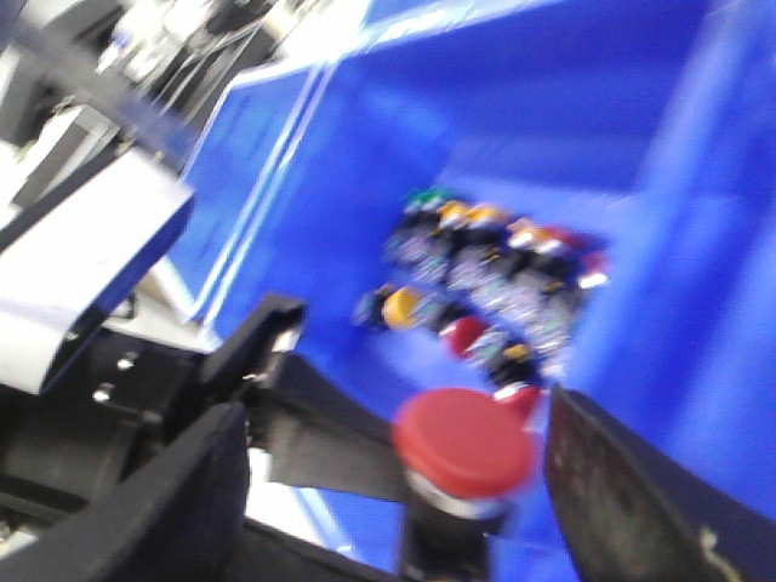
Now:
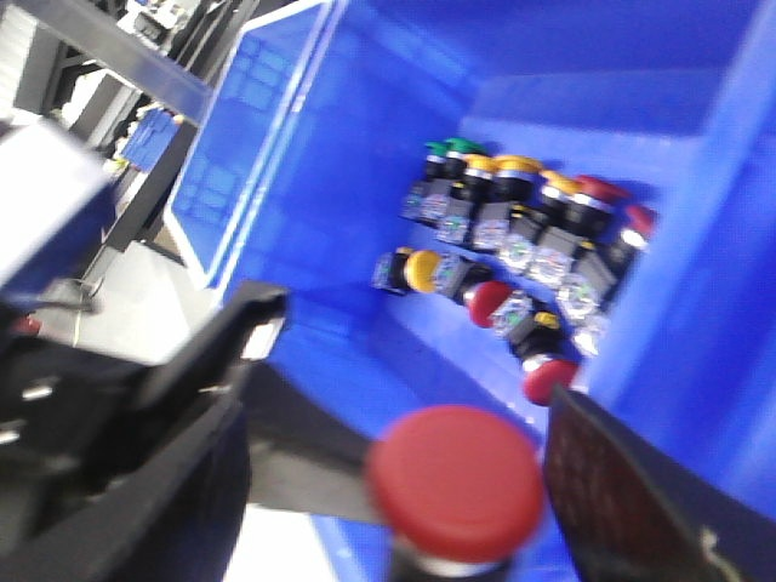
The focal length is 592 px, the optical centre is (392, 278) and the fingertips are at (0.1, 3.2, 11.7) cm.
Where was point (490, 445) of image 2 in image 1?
[490, 417]
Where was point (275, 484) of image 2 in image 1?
[304, 458]
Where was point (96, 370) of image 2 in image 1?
[166, 350]
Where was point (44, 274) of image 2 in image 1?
[135, 276]
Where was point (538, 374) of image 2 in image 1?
[514, 399]
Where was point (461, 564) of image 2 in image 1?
[466, 503]
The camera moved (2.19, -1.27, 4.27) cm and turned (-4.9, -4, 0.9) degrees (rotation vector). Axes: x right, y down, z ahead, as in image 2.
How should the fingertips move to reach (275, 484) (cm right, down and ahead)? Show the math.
Same point in image 1: (304, 458)
Lens distortion: small
Corrected for the turn = (304, 458) rotated by (4.9, 4, -0.9) degrees = (350, 404)
Disparity in y = 404 - 484 = -80 px
Pixels from centre = 404 - 278 = 126 px
Depth = (focal length × move down - pixels from centre × move ahead) / disparity = (592 × (-1.27) - 126 × 4.27) / (-80) = (-751.84 - 538.02) / (-80) = -1289.86 / (-80) = 16.1 cm
Right of the camera = (x - centre x) × depth / focal length = (275 - 392) × 16.1 / 592 = -3.2 cm
Down from the camera = (y - centre y) × depth / focal length = (484 - 278) × 16.1 / 592 = 5.6 cm
From the fingertips = (right, down, depth) - fingertips = (-3.2, 5.6, 16.1) - (0.1, 3.2, 11.7) = (-3.3, 2.4, 4.4) cm
Would closing now pinch that exact spot? no
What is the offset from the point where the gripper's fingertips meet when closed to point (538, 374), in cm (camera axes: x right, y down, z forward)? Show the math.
Same point in image 1: (514, 399)
Lens distortion: small
Corrected for the turn = (514, 399) rotated by (4.9, 4, -0.9) degrees = (557, 346)
Disparity in y = 346 - 374 = -28 px
Pixels from centre = 346 - 278 = 68 px
Depth = (focal length × move down - pixels from centre × move ahead) / disparity = (592 × (-1.27) - 68 × 4.27) / (-28) = (-751.84 - 290.36) / (-28) = -1042.2 / (-28) = 37.2 cm
Right of the camera = (x - centre x) × depth / focal length = (538 - 392) × 37.2 / 592 = 9.2 cm
Down from the camera = (y - centre y) × depth / focal length = (374 - 278) × 37.2 / 592 = 6.0 cm
From the fingertips = (right, down, depth) - fingertips = (9.2, 6.0, 37.2) - (0.1, 3.2, 11.7) = (9.1, 2.8, 25.5) cm
Would closing now pinch that exact spot? no
